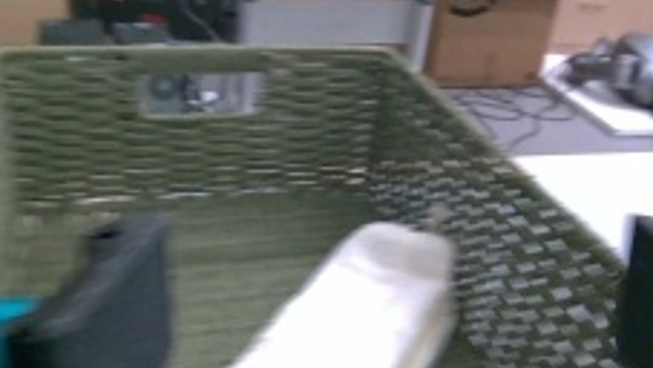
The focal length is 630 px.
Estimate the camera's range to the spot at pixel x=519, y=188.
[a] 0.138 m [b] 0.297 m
[b] 0.297 m
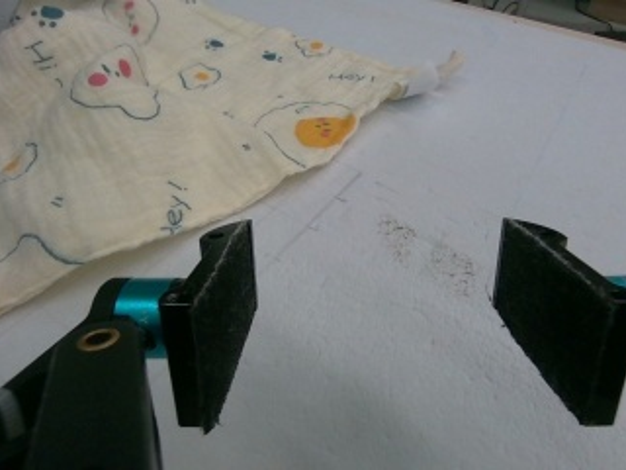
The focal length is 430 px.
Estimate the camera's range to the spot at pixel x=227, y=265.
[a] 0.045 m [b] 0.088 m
[b] 0.088 m
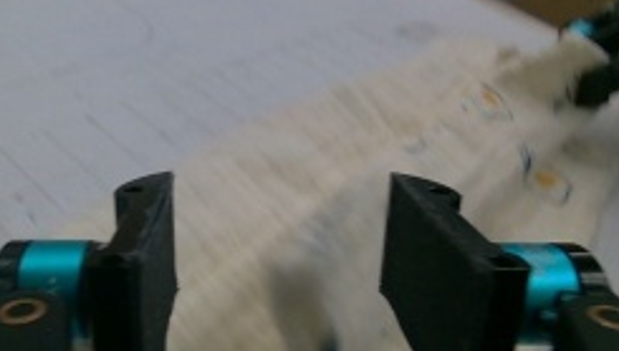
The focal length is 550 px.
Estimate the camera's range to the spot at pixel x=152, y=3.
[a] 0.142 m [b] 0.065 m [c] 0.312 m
[c] 0.312 m
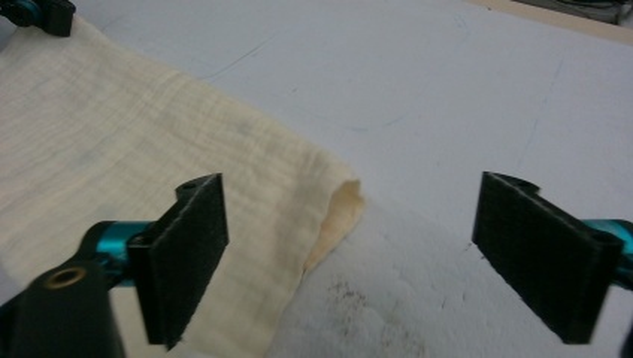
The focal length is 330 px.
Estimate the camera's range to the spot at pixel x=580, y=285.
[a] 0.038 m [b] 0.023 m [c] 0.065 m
[c] 0.065 m
